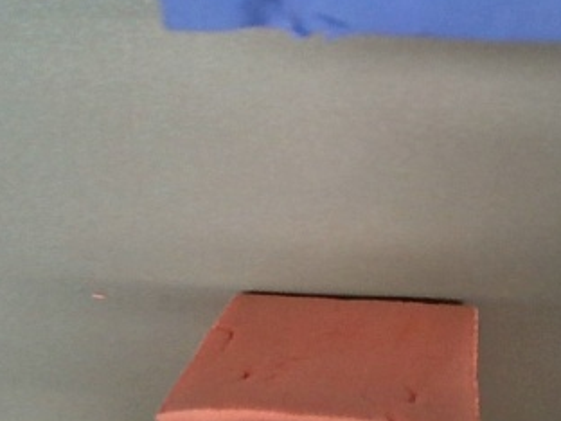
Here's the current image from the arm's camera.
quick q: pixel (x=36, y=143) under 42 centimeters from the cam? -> Yes
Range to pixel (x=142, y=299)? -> 19.6 centimeters
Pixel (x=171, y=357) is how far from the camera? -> 20.1 centimeters
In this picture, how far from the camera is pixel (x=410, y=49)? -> 15.6 centimeters
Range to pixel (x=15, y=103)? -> 18.2 centimeters
